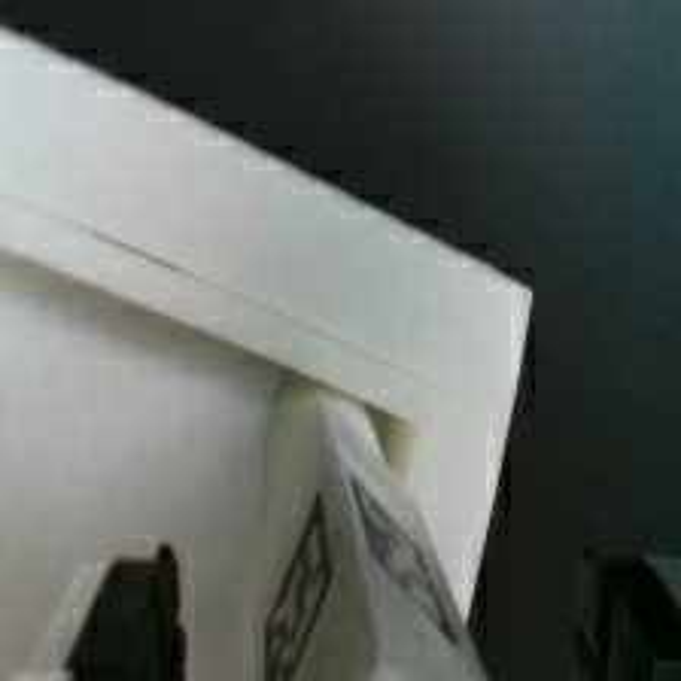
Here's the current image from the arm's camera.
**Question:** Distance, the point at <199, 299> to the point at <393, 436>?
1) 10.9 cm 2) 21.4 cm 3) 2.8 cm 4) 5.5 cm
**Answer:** 4

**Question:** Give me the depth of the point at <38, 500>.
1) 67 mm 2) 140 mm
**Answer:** 2

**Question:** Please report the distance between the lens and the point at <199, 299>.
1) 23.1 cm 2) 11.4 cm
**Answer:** 2

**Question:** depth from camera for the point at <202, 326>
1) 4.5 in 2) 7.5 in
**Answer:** 1

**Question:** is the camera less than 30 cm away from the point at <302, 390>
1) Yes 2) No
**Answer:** 1

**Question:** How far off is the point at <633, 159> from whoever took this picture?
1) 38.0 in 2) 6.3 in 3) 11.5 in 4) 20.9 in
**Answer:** 2

